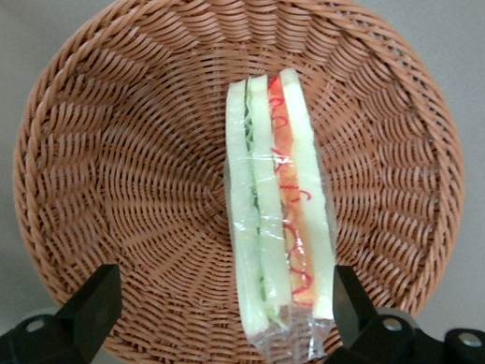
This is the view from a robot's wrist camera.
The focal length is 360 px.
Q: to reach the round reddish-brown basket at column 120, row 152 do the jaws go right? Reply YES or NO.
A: NO
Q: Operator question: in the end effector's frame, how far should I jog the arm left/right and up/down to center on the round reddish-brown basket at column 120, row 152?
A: left: 9.0 centimeters, then up: 3.6 centimeters
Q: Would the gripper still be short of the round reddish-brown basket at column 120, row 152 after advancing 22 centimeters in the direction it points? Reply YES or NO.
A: NO
